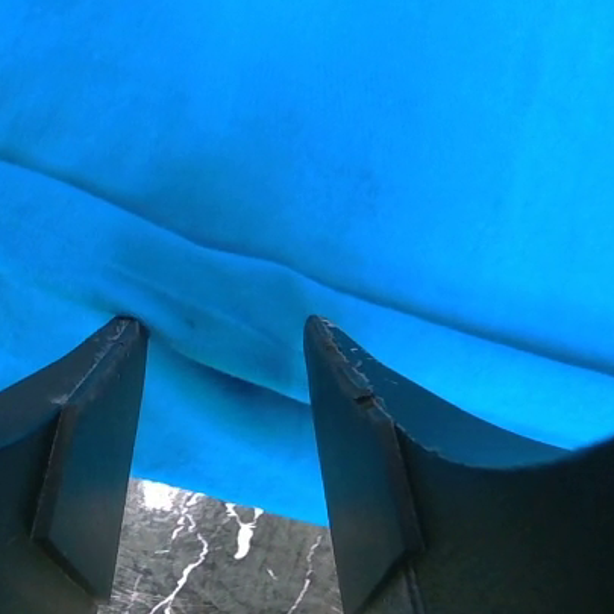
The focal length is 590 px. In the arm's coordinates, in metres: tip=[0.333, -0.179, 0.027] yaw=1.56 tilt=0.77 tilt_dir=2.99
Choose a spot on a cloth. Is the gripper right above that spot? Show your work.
Cloth: pixel (414, 117)
Spot straight below the gripper: (221, 329)
Offset right in the image: about 0.054 m
Offset up in the image: about 0.058 m
Image right, in the arm's axes = (cos(yaw), sin(yaw)) = (cos(1.56), sin(1.56)) = (0.011, 1.000)
Image up, in the arm's axes = (-sin(yaw), cos(yaw)) = (-1.000, 0.011)
Move = offset right * image right + offset up * image up = 0.054 * (0.011, 1.000) + 0.058 * (-1.000, 0.011) = (-0.057, 0.055) m
Goal = tip + move = (0.333, -0.179) + (-0.057, 0.055) = (0.276, -0.124) m
Distance to move = sqrt((-0.057)^2 + 0.055^2) = 0.079 m
Lined up (within 0.02 m)? 0.079 >= 0.02, so no
